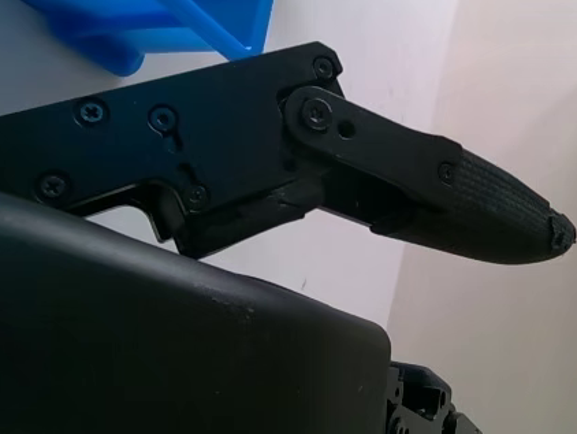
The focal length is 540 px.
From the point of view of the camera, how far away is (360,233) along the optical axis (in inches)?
18.46

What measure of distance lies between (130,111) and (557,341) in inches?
24.58

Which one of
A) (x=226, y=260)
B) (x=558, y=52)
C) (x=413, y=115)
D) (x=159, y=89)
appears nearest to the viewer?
(x=159, y=89)

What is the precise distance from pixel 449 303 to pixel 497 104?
0.286 m

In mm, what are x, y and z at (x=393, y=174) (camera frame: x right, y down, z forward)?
(18, -7, 92)

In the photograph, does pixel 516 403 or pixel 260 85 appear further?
pixel 516 403

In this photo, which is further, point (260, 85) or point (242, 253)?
point (242, 253)

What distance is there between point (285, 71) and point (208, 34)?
4.29 inches

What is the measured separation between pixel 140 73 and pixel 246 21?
0.228 ft

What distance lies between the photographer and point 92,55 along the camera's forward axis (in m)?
0.228

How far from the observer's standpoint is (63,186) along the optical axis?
0.078 m

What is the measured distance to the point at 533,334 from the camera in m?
0.599

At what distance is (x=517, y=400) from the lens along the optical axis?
583 mm

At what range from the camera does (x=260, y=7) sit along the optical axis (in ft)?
0.698

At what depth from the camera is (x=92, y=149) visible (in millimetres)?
80

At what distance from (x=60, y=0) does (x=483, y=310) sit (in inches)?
22.36

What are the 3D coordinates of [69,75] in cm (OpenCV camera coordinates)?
(-8.9, -5.8, 22.8)

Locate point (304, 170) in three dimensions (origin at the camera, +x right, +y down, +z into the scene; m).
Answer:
(0.003, -0.008, 0.090)

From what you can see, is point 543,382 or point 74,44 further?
point 543,382

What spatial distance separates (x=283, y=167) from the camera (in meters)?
0.089

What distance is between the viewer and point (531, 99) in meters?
0.701

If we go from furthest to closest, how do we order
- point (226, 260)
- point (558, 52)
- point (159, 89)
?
point (558, 52)
point (226, 260)
point (159, 89)
